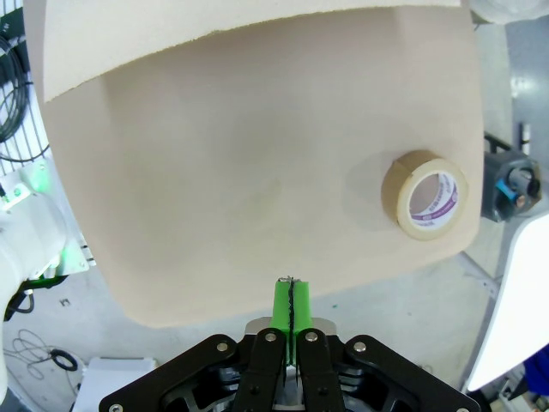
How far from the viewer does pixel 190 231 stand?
397 millimetres

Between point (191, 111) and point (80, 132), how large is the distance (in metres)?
0.149

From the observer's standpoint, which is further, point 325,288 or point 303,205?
point 325,288

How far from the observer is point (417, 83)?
0.350 meters

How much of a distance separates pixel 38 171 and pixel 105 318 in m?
1.332

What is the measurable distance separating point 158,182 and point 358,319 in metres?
1.636

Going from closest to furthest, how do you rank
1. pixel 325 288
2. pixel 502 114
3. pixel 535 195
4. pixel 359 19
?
1. pixel 359 19
2. pixel 325 288
3. pixel 535 195
4. pixel 502 114

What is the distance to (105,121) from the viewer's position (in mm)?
326

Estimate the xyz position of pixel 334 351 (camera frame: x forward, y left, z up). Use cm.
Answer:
(10.2, -2.1, -4.9)

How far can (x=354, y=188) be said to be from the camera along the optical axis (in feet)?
1.312

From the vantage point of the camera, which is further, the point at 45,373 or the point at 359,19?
the point at 45,373

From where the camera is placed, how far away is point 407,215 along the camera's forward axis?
0.368 metres

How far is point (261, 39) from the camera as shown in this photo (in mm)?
313

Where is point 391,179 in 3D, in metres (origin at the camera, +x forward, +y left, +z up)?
(0.381, -0.150, 0.044)

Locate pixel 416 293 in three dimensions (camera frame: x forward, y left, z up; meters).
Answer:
(1.714, -0.854, -0.484)

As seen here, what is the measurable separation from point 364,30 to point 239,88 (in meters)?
0.168

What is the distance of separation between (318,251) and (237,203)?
133 millimetres

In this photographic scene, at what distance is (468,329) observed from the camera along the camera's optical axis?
1.981m

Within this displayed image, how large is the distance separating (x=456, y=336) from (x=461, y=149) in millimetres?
2220

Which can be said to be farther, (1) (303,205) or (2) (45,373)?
(2) (45,373)

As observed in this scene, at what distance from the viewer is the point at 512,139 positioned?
1.375 m

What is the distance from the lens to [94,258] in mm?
396

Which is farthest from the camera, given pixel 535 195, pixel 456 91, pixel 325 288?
pixel 535 195
